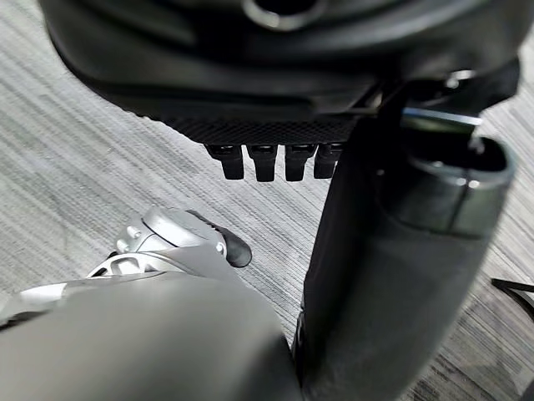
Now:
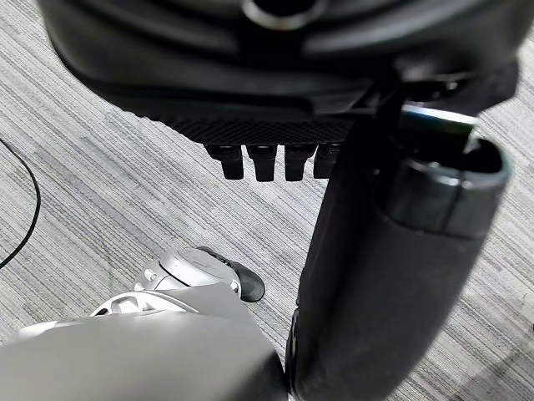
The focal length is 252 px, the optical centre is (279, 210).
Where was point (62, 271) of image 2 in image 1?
[34, 243]
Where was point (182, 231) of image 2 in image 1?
[164, 199]
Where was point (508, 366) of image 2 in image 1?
[467, 314]
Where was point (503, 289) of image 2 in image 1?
hidden
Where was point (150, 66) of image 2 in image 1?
on the gripper
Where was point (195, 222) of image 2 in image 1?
[178, 190]
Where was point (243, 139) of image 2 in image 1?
on the gripper
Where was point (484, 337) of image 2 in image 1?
hidden
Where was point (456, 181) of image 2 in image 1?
on the gripper
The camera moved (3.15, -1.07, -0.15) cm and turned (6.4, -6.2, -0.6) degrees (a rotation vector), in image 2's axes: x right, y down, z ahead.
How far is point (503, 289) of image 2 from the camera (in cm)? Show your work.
Same point in image 1: hidden, so can't triangulate
Estimated depth ≈ 61.9 cm
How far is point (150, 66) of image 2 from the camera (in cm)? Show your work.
Same point in image 1: it moves with the camera, so can't triangulate
Estimated depth ≈ 4.8 cm
